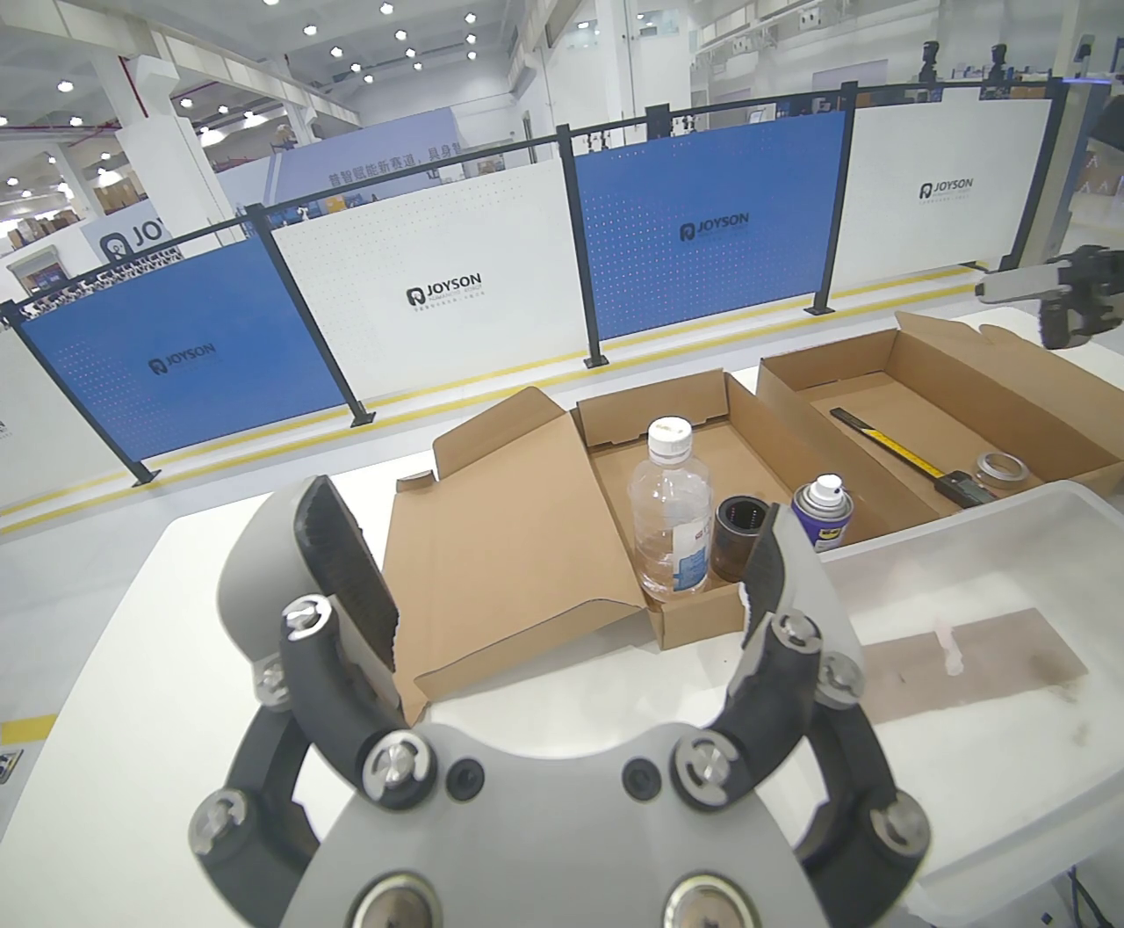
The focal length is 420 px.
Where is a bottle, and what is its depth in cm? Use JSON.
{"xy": [669, 491], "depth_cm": 30.9}
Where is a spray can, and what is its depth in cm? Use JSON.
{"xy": [821, 503], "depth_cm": 32.3}
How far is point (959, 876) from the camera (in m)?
0.216
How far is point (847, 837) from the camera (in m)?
0.063
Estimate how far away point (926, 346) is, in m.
0.530
